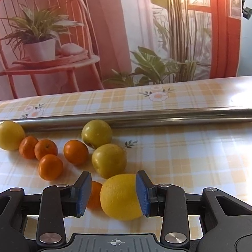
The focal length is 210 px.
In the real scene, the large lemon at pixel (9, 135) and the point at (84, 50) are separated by 19.0 inches, point to point.
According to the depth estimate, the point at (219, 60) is 25.4 inches from the camera.
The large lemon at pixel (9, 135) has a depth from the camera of 13.0 inches.
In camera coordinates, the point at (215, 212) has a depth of 2.7 inches.
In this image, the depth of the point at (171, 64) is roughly 27.5 inches.
